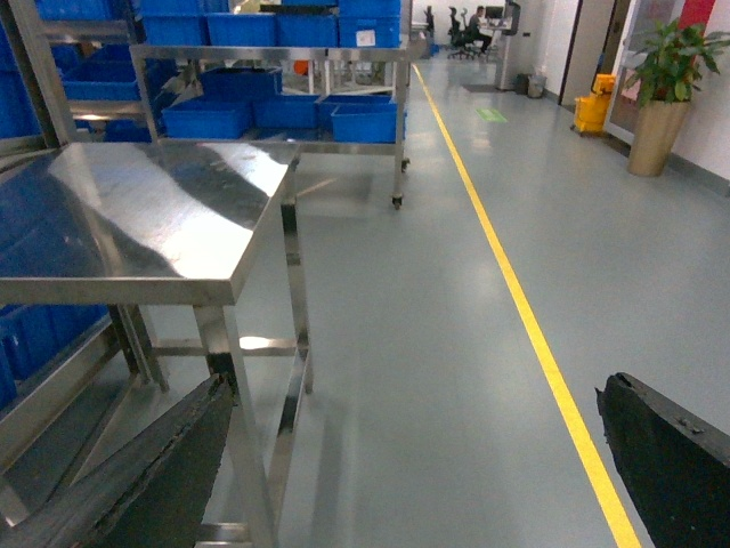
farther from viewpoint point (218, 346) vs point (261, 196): Point (261, 196)
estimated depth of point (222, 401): 9.4 cm
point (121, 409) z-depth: 133.4 cm
